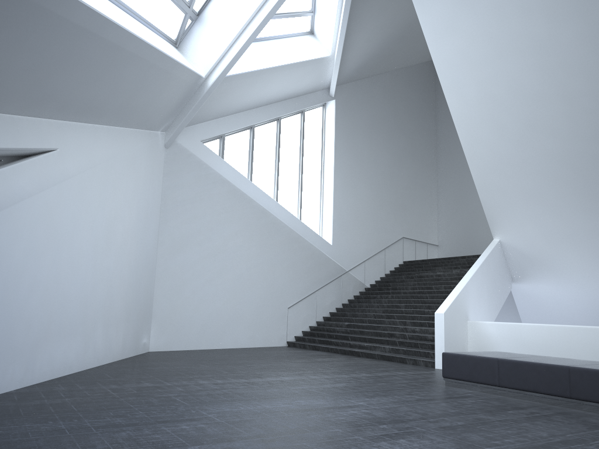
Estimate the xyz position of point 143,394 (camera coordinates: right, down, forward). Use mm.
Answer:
(-2133, 2324, 7070)

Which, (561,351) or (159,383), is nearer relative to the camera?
(159,383)

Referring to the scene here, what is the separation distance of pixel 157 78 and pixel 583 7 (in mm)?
8232

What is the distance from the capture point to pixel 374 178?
2238 cm

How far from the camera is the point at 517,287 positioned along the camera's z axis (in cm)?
1842

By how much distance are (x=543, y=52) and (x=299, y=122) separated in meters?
10.5

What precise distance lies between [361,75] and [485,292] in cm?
1096

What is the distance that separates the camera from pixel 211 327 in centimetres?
1522

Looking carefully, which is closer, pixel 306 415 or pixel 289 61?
pixel 306 415

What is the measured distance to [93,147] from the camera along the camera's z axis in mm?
9729

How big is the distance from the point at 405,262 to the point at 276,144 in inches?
340

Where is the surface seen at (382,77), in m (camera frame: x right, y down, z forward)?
(3.79, -6.69, 23.59)

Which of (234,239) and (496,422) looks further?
(234,239)

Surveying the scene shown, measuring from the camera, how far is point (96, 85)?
8668 millimetres

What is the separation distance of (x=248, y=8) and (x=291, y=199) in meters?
8.22

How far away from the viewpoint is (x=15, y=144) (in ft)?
23.8

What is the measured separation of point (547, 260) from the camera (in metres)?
16.0

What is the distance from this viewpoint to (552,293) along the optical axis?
17.1m

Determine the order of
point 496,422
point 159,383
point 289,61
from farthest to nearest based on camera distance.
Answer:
1. point 289,61
2. point 159,383
3. point 496,422

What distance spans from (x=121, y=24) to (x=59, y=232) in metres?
3.37

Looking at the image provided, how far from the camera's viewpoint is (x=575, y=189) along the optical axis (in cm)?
1292

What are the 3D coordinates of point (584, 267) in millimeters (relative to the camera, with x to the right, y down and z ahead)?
(8207, 1240, 14961)

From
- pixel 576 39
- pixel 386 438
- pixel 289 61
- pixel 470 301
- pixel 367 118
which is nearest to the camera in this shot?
pixel 386 438
